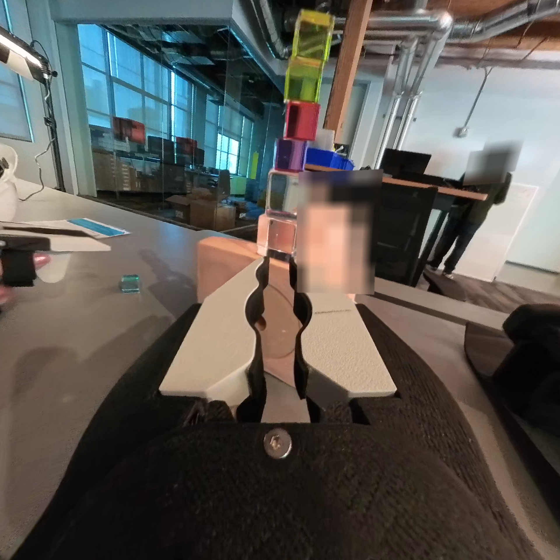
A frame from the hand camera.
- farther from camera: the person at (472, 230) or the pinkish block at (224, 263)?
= person
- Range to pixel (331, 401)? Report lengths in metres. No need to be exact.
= 0.07
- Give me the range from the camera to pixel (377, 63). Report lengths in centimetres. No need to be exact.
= 327
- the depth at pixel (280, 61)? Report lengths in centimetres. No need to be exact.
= 360
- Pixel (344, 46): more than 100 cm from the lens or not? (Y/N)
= Y
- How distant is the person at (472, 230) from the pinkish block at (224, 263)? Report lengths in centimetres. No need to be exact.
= 382
